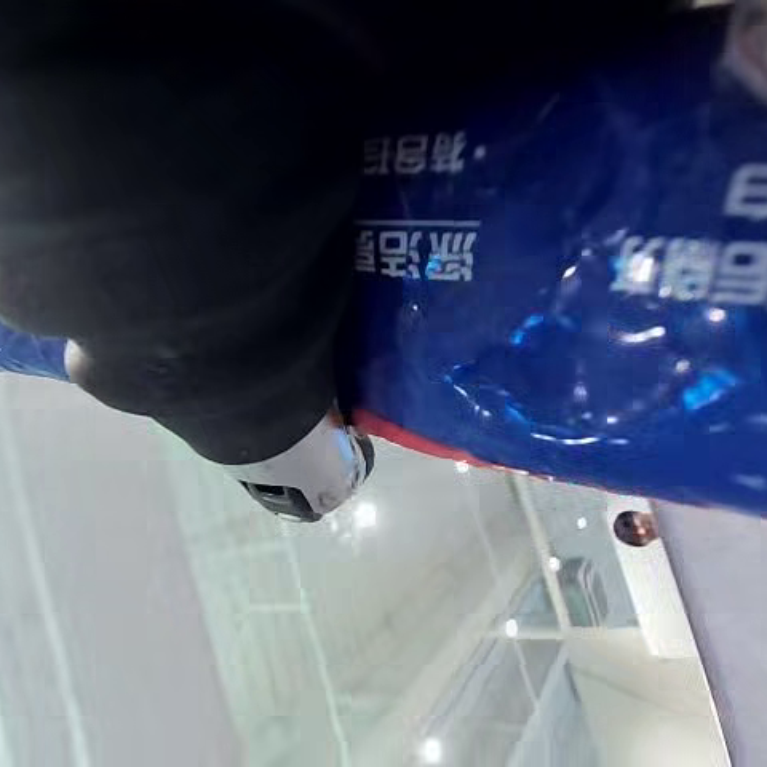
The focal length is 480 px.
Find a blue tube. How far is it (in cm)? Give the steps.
Pixel: (606, 321)
Edge pixels: (597, 485), (630, 51)
Span in the image = √((630 − 597)² + (485 − 51)²) = 435 px
True span ≈ 5.0 cm
Depth = focal length × true span ÷ span in the image = 480 × 5.0 ÷ 435 = 5.5 cm
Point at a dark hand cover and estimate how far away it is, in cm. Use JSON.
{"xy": [162, 240], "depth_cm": 5.2}
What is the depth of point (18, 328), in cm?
5.9
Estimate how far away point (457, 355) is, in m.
0.067
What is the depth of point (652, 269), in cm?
5.2
